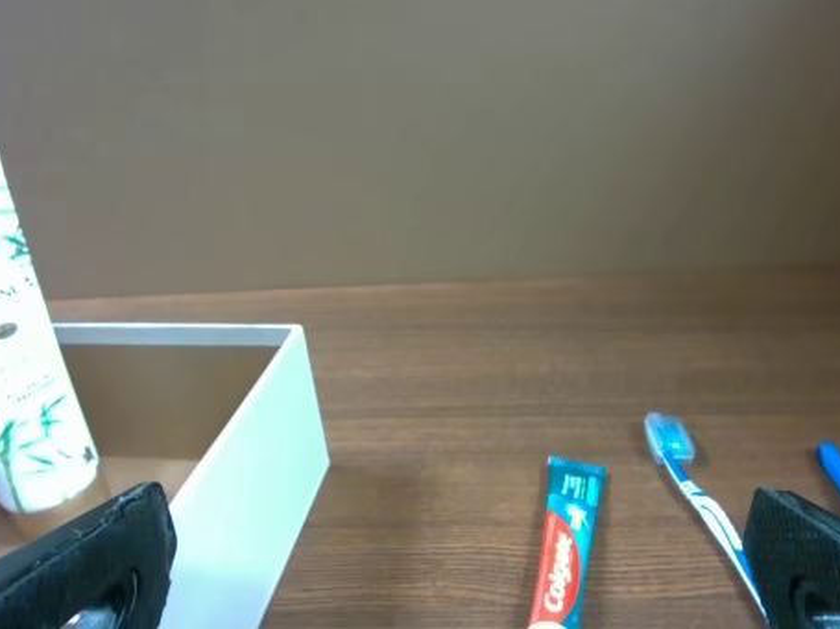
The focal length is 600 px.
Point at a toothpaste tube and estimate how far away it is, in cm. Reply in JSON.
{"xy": [576, 478], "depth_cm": 34.8}
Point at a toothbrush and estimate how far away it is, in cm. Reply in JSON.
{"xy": [671, 443], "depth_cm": 37.3}
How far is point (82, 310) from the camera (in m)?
0.610
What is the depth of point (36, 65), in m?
0.525
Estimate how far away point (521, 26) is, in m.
0.523
